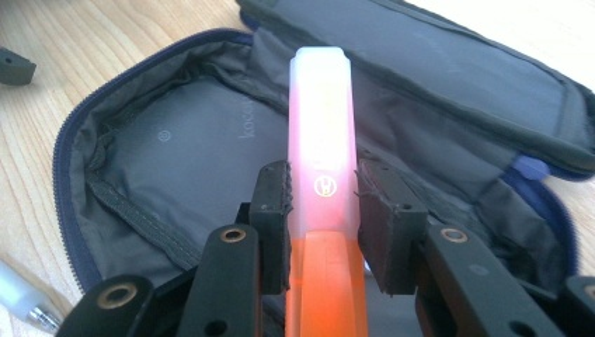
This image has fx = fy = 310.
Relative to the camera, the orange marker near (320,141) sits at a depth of 4 inches.
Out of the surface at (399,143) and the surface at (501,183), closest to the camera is the surface at (501,183).
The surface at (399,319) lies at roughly 5 inches from the camera.
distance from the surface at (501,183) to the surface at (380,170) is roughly 3 inches
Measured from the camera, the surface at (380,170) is 4 inches away.
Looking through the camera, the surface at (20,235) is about 6 inches away.
